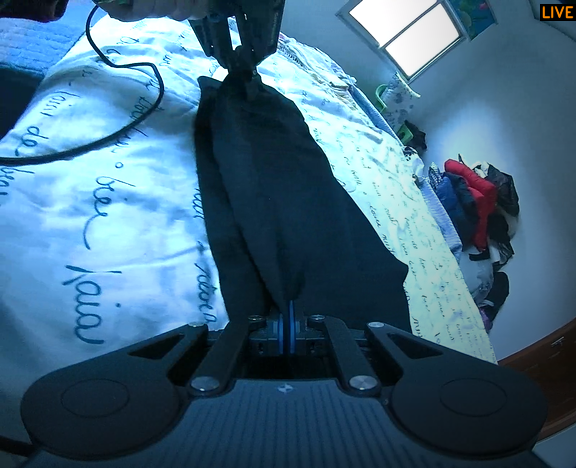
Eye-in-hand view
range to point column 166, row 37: 278mm
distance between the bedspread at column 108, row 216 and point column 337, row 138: 464mm
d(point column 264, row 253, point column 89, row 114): 176mm
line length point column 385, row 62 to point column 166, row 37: 2909mm
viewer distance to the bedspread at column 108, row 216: 130mm
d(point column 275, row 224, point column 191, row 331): 120mm
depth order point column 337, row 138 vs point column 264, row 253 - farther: point column 337, row 138
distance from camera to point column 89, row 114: 148mm
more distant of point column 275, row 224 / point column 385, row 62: point column 385, row 62
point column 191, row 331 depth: 81mm
